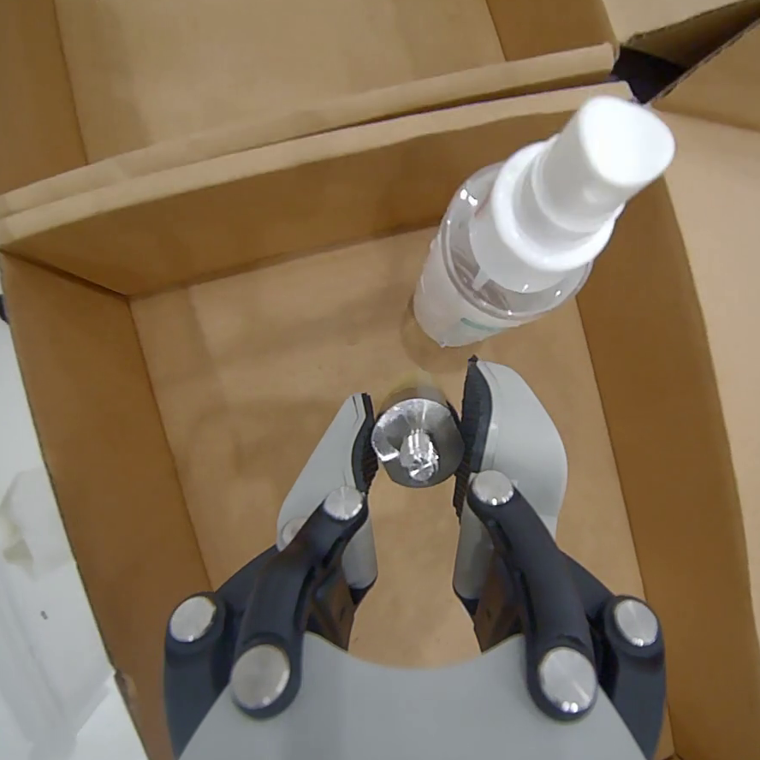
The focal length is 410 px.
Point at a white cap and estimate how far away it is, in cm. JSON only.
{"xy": [559, 197], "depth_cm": 6.7}
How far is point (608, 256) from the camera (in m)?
0.172
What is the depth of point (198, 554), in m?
0.178
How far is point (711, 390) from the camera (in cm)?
14.2
